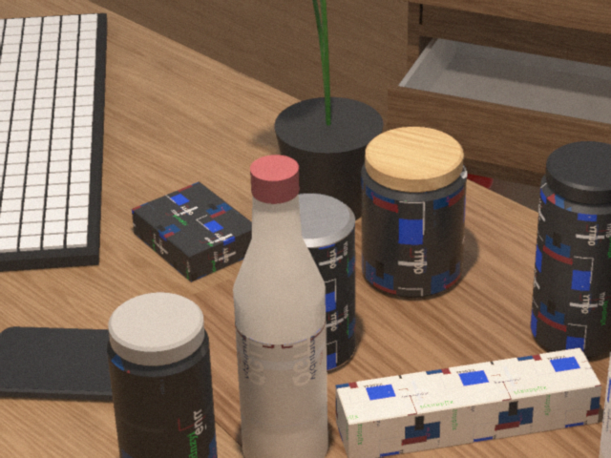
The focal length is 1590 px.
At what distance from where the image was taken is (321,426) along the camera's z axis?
1.083 m

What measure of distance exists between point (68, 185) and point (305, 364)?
41.3 centimetres

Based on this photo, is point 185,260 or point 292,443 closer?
point 292,443

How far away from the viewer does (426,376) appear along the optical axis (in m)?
1.117

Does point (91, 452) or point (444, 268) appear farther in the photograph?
point (444, 268)

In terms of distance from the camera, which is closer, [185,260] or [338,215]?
[338,215]

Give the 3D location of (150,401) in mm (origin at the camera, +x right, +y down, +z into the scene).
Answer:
(-98, 108, 999)

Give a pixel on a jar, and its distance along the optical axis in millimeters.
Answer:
(161,379), 988 millimeters

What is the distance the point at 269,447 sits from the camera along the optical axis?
107.6 centimetres

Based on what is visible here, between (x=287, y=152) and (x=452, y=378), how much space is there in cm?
27.7

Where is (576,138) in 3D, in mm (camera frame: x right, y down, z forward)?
(358, -119, 2096)

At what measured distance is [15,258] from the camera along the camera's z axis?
1.288 meters

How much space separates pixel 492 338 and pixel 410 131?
17.4cm

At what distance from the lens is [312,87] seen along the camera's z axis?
2834 millimetres

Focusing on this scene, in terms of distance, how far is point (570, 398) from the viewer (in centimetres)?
110.6

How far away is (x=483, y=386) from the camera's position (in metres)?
1.106

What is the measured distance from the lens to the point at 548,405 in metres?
1.106

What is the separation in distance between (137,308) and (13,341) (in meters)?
0.227
